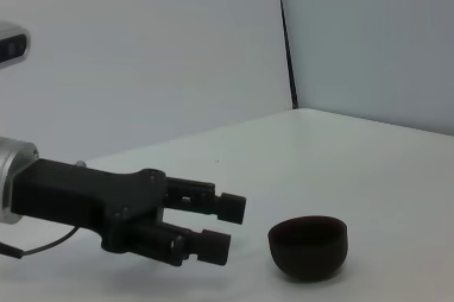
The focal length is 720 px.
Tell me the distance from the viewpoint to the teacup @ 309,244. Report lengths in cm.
About 47.8 centimetres
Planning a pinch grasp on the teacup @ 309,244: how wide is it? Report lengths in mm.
About 49 millimetres
